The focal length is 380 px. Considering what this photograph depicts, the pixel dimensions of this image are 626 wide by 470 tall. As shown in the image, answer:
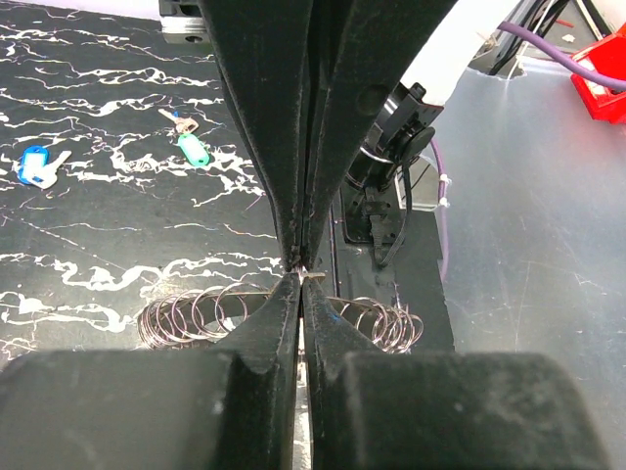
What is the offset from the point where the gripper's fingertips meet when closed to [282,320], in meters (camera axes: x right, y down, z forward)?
(-0.004, 0.002, -0.054)

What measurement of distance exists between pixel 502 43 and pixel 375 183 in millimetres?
376

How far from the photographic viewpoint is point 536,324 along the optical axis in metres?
0.422

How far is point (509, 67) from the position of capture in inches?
24.68

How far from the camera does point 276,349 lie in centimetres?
7.8

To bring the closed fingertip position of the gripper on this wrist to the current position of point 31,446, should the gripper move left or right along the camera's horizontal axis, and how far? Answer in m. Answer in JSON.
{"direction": "left", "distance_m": 0.019}

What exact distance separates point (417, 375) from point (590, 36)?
309.1cm

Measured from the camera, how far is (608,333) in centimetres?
43.4

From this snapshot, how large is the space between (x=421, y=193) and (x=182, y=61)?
0.362m

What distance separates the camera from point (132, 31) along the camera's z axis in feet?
1.719

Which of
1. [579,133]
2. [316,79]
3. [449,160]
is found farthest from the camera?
[579,133]

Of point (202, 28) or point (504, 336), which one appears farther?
point (504, 336)

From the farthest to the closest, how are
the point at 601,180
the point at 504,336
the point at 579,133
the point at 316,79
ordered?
1. the point at 579,133
2. the point at 601,180
3. the point at 504,336
4. the point at 316,79

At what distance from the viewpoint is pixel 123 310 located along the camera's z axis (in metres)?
0.350

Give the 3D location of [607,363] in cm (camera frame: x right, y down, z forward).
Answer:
(33.2, 13.8, 41.6)

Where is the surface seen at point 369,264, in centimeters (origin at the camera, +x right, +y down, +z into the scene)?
(7.0, 2.9, 42.3)

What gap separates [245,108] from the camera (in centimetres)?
9.1

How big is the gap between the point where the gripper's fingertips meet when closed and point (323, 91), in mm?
79

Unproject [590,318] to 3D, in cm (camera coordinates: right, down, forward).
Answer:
(33.0, 9.3, 43.9)

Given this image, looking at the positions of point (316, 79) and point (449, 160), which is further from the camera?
point (449, 160)

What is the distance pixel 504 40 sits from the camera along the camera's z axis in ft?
1.986

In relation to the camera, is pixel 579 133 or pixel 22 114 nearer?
pixel 22 114

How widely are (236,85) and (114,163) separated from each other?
0.393 m

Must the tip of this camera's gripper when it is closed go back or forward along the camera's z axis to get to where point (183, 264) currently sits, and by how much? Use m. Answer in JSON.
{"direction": "forward", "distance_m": 0.232}

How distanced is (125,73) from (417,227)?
1.358 feet

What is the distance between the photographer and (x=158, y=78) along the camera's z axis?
1.612ft

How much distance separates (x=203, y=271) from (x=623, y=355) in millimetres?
470
